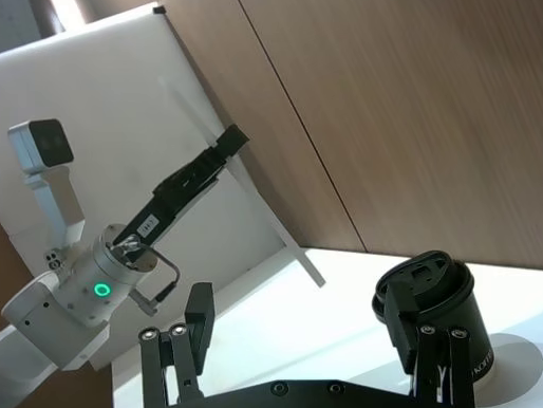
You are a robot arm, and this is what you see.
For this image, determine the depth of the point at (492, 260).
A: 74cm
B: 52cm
B: 52cm
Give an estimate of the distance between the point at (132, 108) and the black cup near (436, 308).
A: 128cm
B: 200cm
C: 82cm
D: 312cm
C: 82cm
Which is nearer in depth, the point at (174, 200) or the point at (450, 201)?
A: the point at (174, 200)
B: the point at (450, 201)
A: the point at (174, 200)
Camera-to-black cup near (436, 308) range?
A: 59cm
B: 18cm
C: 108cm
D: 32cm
D: 32cm
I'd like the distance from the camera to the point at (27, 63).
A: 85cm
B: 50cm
A: 85cm
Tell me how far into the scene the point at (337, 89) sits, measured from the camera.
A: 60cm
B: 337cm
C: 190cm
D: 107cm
A: 60cm
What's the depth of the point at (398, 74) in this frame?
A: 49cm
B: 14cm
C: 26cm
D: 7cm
A: 49cm
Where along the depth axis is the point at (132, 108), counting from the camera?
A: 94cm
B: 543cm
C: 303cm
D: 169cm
A: 94cm
